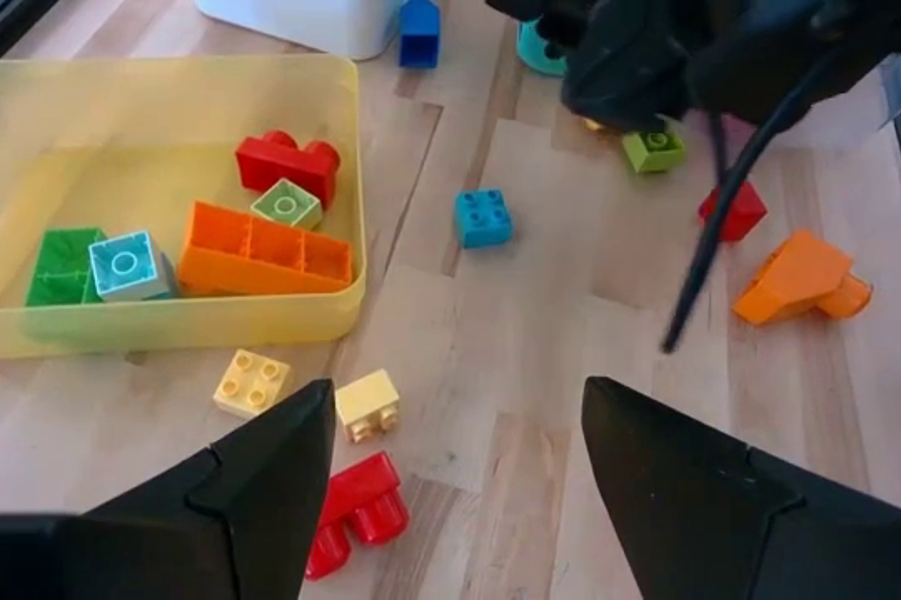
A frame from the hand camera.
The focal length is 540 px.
The forward offset of the red block located at (352, 510) from the gripper's fingertips along the approach axis is 4.4 inches.
Seen from the wrist camera, the red block located at (352, 510) is offset from the fingertips by 1.6 inches left.
Looking through the wrist camera, the vertical separation between the gripper's forward line and the red block located at (352, 510) is 4.9 inches down.
